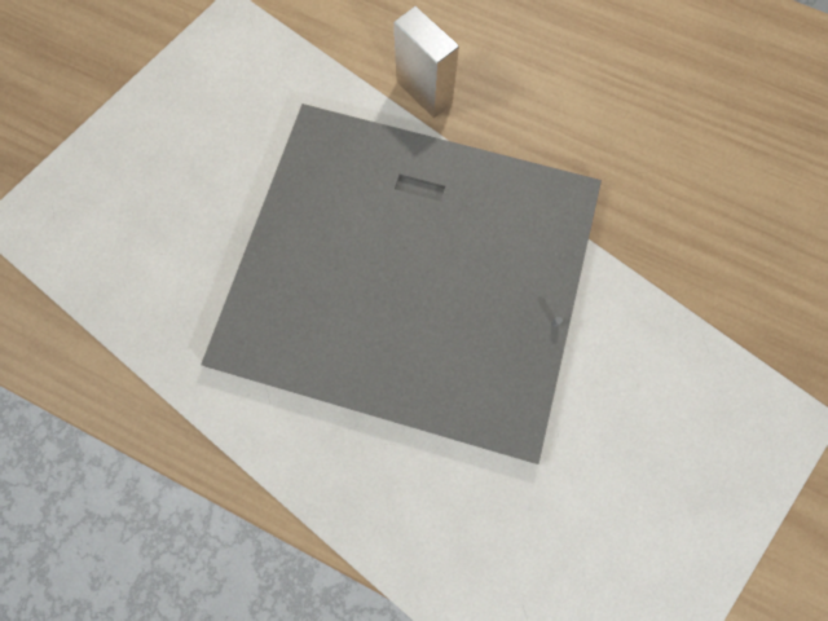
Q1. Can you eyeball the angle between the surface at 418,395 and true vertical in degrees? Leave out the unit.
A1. 90

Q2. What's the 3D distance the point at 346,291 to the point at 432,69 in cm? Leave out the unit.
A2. 15

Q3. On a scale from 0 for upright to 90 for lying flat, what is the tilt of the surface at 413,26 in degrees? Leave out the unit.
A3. 89

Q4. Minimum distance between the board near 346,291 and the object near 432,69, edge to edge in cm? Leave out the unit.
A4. 2

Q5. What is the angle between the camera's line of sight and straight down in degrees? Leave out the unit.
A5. 14

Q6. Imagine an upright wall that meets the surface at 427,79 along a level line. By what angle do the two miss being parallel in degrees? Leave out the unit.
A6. 0

